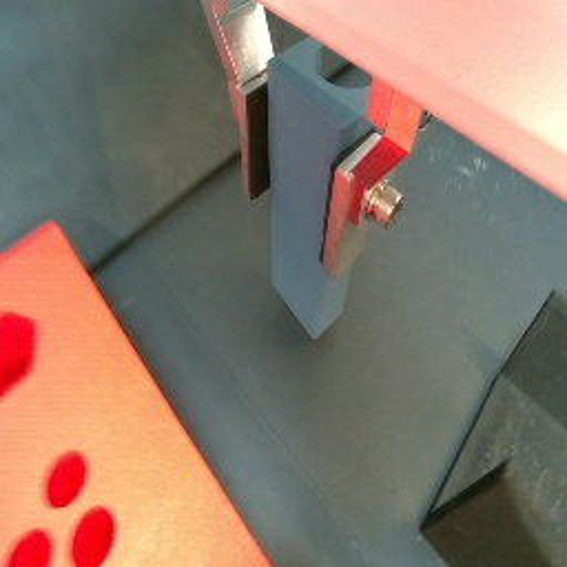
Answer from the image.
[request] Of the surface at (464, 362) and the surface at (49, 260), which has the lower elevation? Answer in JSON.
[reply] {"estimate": "surface at (464, 362)"}
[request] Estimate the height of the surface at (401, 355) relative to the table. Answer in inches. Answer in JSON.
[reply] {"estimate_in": 0}
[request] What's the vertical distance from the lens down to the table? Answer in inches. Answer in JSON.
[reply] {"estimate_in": 7}
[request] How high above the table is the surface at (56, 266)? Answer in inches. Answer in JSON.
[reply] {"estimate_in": 2}
